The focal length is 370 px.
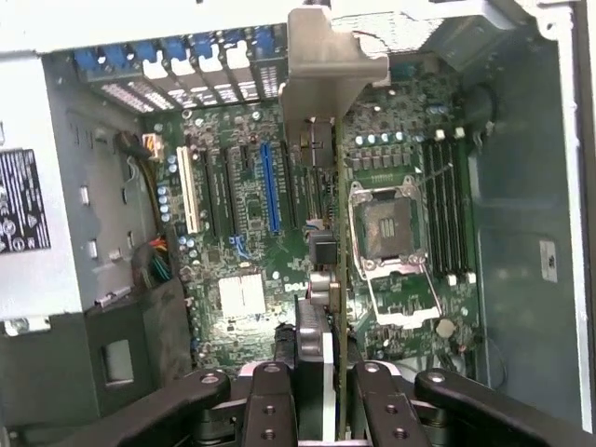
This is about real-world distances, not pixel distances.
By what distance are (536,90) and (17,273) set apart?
37.0cm

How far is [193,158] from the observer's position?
0.37 m

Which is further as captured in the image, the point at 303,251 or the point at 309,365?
the point at 303,251

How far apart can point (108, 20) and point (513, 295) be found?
37.1 cm

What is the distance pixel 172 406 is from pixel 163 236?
28.8 centimetres

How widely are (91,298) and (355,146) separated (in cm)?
26.9

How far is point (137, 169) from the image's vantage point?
0.33 m

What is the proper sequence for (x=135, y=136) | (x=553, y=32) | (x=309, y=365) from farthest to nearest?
(x=135, y=136) > (x=553, y=32) > (x=309, y=365)

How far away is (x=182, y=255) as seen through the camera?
1.232 ft

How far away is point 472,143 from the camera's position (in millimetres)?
365

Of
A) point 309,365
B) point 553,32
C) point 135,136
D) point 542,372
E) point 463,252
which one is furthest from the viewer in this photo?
point 463,252

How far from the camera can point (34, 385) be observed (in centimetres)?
23.6

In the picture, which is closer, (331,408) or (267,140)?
(331,408)

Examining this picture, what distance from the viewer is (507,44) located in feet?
0.86

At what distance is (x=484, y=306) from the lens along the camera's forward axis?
0.38 meters

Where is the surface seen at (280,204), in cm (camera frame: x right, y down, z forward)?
(-1.7, -2.4, 37.5)

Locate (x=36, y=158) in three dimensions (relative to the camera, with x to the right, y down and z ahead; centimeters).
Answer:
(-16.3, -4.3, 22.7)

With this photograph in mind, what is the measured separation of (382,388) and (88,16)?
0.26 meters

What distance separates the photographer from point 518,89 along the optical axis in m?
0.28

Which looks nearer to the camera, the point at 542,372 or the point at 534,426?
the point at 534,426

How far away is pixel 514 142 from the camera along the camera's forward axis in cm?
29.2

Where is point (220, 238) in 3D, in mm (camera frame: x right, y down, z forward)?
(-79, 11, 376)

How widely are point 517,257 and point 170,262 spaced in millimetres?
313
